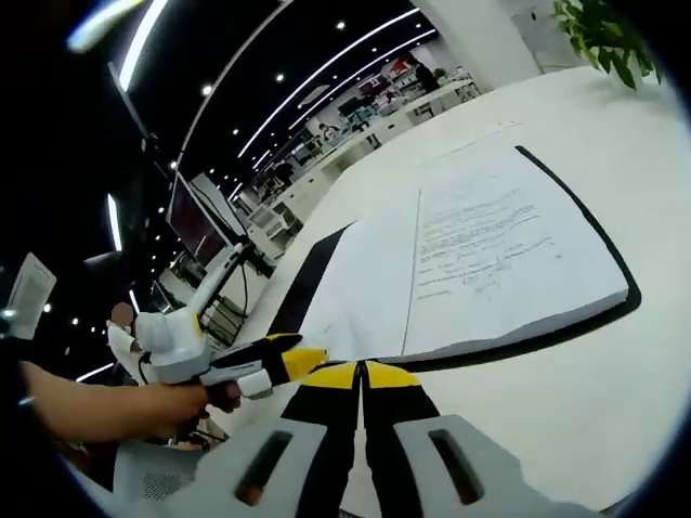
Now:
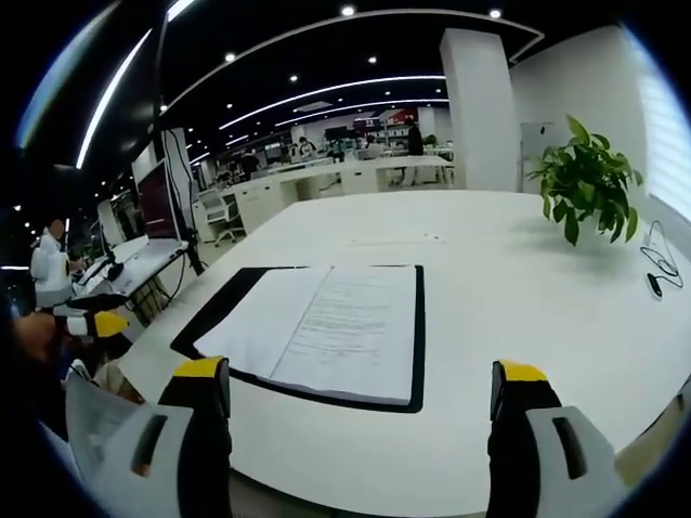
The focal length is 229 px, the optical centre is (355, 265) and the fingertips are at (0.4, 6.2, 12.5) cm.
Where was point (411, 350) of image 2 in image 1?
[585, 221]
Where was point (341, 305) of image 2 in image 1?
[458, 211]
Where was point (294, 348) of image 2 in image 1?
[423, 292]
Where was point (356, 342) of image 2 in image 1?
[511, 243]
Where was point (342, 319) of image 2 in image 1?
[471, 225]
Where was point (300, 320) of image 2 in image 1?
[413, 253]
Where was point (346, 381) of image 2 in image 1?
[532, 304]
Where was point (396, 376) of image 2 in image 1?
[597, 260]
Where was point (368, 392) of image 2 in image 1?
[576, 300]
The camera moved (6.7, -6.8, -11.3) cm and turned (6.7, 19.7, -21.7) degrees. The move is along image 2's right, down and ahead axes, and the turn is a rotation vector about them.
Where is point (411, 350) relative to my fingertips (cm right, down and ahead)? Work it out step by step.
In image 1: (585, 221)
Lens distortion: too large to triangulate
Estimated depth ≈ 28.4 cm
Right of the camera ≈ 7.4 cm
Down from the camera ≈ 11.3 cm
Offset = (right, down, depth) - fingertips = (7.4, 11.3, 28.4) - (0.4, 6.2, 12.5) = (7.0, 5.1, 15.9) cm
Between the fingers? no
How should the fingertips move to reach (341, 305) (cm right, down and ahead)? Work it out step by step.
In image 1: (458, 211)
Lens distortion: too large to triangulate
Estimated depth ≈ 39.2 cm
Right of the camera = (x - centre x) × depth / focal length = (341 - 355) × 39.2 / 229 = -2.4 cm
Down from the camera = (y - centre y) × depth / focal length = (305 - 265) × 39.2 / 229 = 6.8 cm
Offset = (right, down, depth) - fingertips = (-2.4, 6.8, 39.2) - (0.4, 6.2, 12.5) = (-2.8, 0.6, 26.7) cm
Between the fingers? no
